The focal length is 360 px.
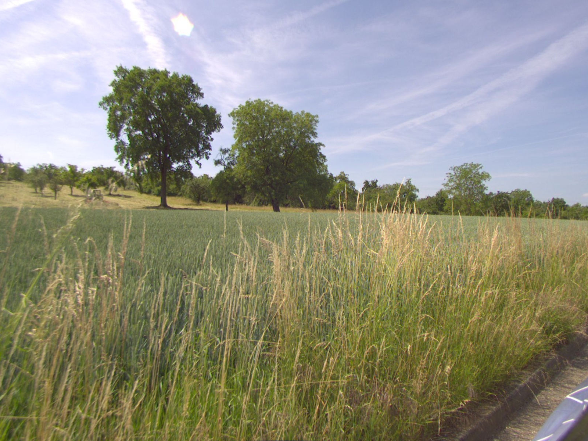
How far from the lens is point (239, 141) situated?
46765 mm

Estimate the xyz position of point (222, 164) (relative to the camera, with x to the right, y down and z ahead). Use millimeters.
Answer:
(-9981, -7538, 50542)

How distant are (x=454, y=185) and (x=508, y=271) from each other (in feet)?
254

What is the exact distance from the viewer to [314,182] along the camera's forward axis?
49.3 m

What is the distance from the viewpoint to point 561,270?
5665 mm

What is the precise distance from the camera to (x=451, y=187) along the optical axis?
78279 millimetres

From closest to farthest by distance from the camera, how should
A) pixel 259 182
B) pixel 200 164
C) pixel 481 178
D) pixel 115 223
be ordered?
1. pixel 115 223
2. pixel 259 182
3. pixel 200 164
4. pixel 481 178

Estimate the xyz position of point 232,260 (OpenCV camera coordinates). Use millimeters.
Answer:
(-749, 459, 4405)

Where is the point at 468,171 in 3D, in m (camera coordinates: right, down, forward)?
(34.73, -9.36, 73.78)

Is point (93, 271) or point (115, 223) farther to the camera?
point (115, 223)

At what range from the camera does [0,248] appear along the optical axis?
4794 mm

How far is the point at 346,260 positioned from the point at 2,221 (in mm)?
8486

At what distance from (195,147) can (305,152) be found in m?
15.4

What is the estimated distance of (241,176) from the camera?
148ft

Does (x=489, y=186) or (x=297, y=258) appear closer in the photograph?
(x=297, y=258)

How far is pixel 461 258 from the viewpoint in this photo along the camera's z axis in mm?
5304

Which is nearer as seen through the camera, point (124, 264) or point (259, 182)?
point (124, 264)

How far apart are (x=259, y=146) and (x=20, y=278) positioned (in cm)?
4600

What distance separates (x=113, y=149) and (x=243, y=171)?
72.4 feet

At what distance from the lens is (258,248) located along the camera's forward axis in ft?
18.8

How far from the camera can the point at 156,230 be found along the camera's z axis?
8368 mm

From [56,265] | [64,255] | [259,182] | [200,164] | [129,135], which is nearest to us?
[56,265]

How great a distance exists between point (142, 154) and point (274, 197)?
25631 mm
